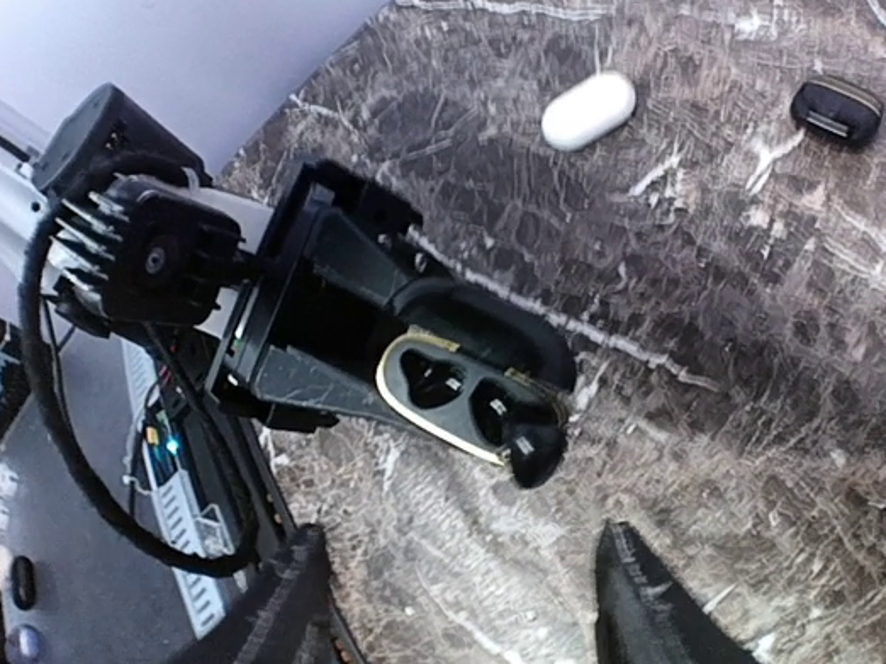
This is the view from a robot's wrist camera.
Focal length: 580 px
which farther the small black case at (834, 107) or the white pebble-like case at (584, 112) = The white pebble-like case
the white pebble-like case at (584, 112) measured length = 6.8 centimetres
